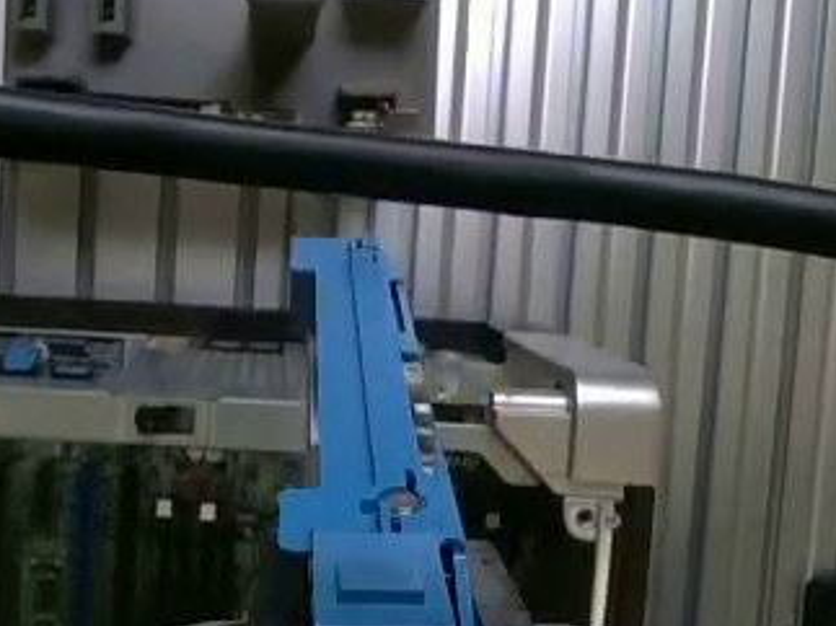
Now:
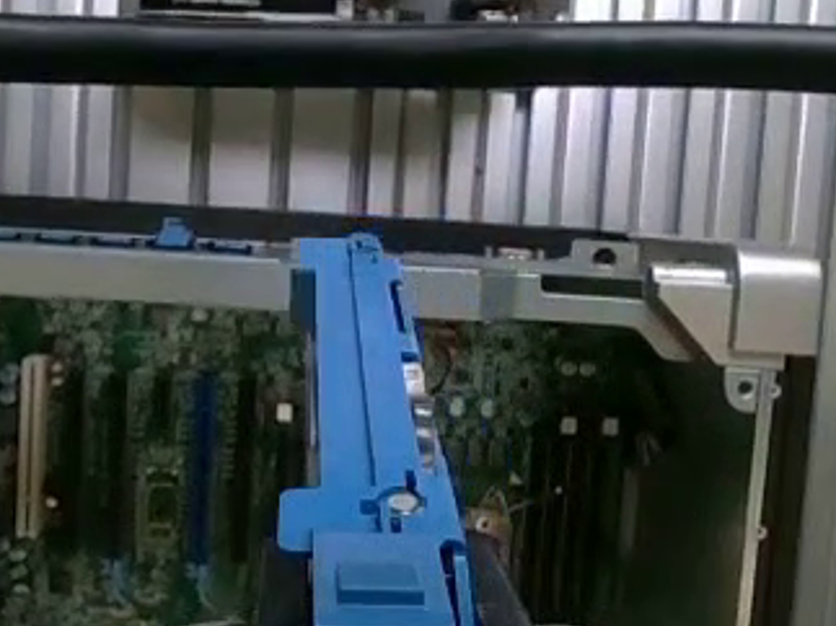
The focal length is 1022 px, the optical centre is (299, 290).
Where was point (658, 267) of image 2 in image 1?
[498, 393]
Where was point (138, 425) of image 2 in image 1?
[21, 518]
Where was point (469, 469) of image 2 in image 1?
hidden
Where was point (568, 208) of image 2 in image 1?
[455, 298]
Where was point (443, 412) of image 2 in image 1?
hidden
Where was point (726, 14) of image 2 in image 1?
[613, 104]
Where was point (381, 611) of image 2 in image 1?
on the gripper
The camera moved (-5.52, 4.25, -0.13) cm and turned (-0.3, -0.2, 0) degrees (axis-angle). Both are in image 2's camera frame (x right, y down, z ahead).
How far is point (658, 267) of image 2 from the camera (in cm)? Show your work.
In image 1: (498, 393)
Lens distortion: small
Without the rotation = (498, 393) rotated by (0.3, 0.2, 0) degrees = (502, 388)
Shift in x = 502 - 658 = -156 px
Pixels from centre = 502 - 299 = 203 px
Depth = (focal length × move right - pixels from centre × move ahead) / shift = (1022 × (-5.52) - 203 × (-0.13)) / (-156) = (-5641.44 - (-26.39)) / (-156) = -5615.05 / (-156) = 36.0 cm
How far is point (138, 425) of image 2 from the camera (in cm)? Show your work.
In image 1: (21, 518)
Lens distortion: small
Without the rotation = (21, 518) rotated by (0.3, 0.2, 0) degrees = (25, 512)
Shift in x = 25 - 138 = -113 px
Pixels from centre = 25 - 299 = -274 px
Depth = (focal length × move right - pixels from centre × move ahead) / shift = (1022 × (-5.52) - (-274) × (-0.13)) / (-113) = (-5641.44 - 35.62) / (-113) = -5677.06 / (-113) = 50.2 cm
